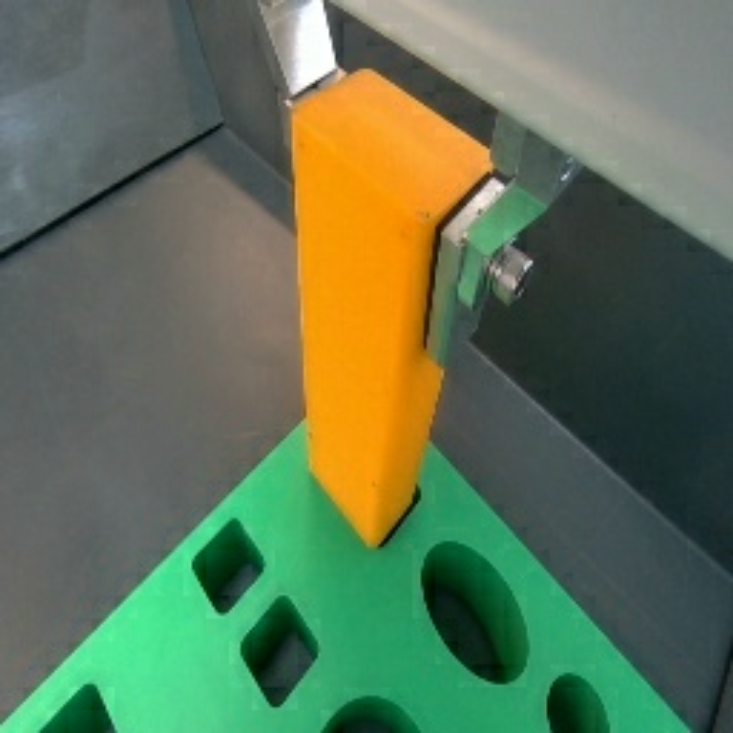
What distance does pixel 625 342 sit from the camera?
0.274 m

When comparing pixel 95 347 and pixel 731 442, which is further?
pixel 95 347

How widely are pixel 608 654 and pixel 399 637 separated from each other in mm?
96

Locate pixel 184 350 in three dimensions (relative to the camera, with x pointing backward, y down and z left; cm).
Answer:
(-33.3, -0.9, 13.0)

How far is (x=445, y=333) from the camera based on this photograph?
120mm

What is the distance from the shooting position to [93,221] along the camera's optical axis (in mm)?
394

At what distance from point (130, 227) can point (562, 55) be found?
402mm

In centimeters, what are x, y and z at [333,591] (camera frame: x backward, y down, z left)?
(-21.1, 8.0, 1.2)

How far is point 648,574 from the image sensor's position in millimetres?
272

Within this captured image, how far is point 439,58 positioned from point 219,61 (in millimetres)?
430

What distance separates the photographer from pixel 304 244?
0.140 metres

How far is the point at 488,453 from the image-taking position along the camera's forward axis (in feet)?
1.004

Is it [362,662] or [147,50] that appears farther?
[147,50]

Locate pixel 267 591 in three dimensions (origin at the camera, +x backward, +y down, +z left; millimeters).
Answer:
(-210, 79, 43)

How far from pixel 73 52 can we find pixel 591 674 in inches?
20.36

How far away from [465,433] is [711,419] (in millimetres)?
142

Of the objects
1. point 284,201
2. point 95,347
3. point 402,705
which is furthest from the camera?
point 284,201

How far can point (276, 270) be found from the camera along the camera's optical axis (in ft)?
1.235

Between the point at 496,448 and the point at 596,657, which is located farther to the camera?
the point at 496,448

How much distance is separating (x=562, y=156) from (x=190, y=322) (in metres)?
0.309

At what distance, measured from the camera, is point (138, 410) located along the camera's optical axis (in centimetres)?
30.7

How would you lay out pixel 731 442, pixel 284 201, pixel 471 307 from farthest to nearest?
pixel 284 201
pixel 731 442
pixel 471 307

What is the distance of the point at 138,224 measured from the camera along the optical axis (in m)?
0.394
